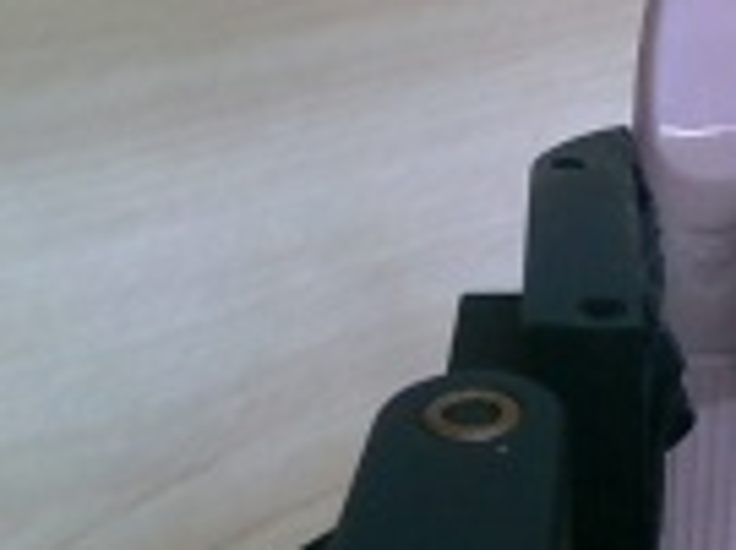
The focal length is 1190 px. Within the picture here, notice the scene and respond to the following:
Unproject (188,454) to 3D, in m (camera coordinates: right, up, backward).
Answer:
(-0.029, -0.030, -0.210)

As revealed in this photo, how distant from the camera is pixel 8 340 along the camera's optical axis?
0.212 meters

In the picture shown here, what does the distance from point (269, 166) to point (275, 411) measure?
0.147ft

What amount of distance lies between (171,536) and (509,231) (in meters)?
0.080

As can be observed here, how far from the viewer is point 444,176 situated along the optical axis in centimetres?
22.7

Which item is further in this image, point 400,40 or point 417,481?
point 400,40

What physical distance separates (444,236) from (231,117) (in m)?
0.045

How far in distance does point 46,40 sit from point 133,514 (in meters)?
0.086

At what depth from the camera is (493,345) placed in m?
0.084

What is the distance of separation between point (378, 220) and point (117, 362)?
52 millimetres

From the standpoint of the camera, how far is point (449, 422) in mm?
74

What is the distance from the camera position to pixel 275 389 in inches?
8.43

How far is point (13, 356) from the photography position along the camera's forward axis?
21.1cm

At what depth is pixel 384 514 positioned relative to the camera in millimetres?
66

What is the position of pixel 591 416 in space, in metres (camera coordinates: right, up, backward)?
(0.015, -0.009, -0.077)

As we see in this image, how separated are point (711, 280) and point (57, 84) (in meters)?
0.157

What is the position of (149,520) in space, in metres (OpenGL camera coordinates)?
(-0.034, -0.040, -0.207)

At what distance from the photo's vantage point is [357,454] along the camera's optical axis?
21.3 centimetres

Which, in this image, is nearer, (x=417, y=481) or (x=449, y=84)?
(x=417, y=481)

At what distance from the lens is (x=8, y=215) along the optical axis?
0.217 meters
